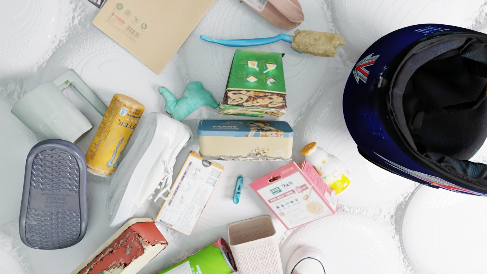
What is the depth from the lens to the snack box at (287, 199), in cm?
65.5
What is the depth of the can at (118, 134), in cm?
63.1
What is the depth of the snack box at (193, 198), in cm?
67.6
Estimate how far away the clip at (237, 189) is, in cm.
68.6
